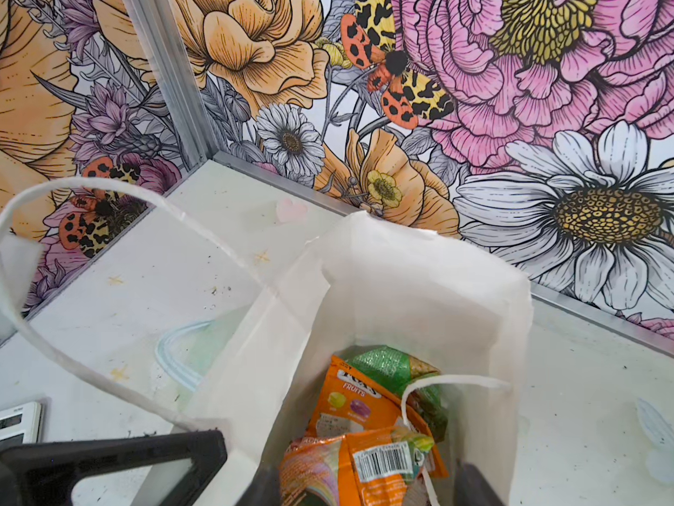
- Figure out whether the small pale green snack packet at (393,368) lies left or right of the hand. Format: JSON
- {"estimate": "right"}
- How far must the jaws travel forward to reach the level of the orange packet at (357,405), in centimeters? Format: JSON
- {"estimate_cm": 13.7}
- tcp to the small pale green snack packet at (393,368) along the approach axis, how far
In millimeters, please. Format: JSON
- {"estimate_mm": 159}
